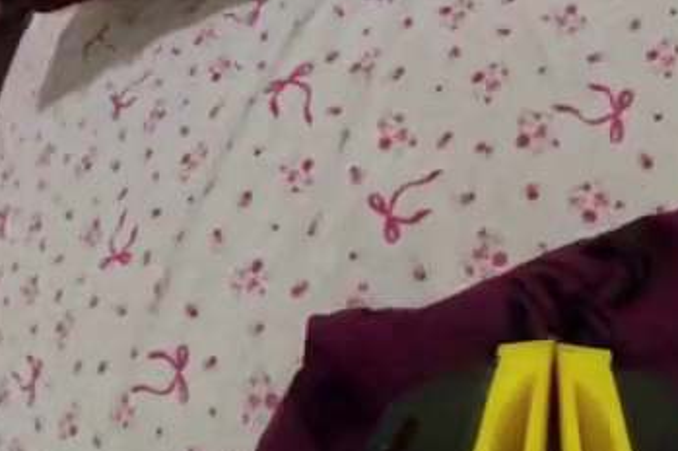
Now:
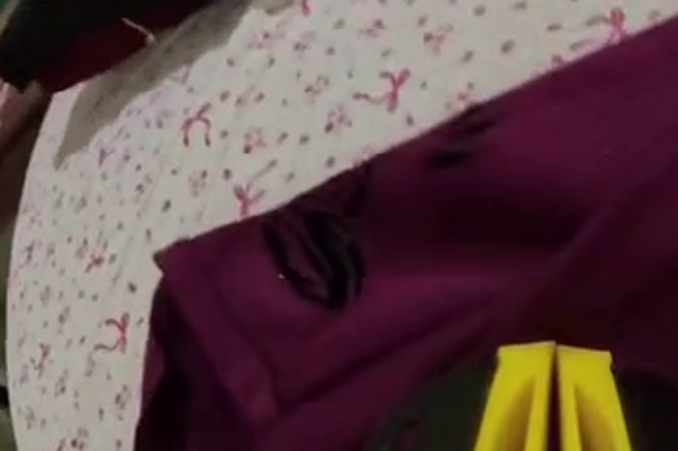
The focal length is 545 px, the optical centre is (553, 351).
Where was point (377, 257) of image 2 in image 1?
[650, 353]
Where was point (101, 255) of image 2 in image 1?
[128, 251]
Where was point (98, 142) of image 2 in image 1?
[107, 85]
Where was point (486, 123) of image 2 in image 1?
out of view
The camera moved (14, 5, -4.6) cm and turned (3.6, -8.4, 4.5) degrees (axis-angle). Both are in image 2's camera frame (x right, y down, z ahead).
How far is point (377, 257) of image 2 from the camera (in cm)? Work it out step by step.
Match in image 1: (650, 353)
Lens distortion: small
With the camera's turn undone = (650, 353) rotated by (-3.6, 8.4, -4.5) degrees = (737, 377)
Parallax in x = 737 - 377 = 360 px
Pixels from centre = 737 - 553 = 184 px
Depth = (focal length · move right - pixels from centre · move ahead) / parallax = (545 · 14 - 184 · (-4.6)) / 360 = (7630 - (-846.4)) / 360 = 8476.4 / 360 = 23.5 cm
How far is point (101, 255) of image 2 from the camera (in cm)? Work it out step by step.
Match in image 1: (128, 251)
Lens distortion: too large to triangulate
Estimated depth ≈ 31.9 cm
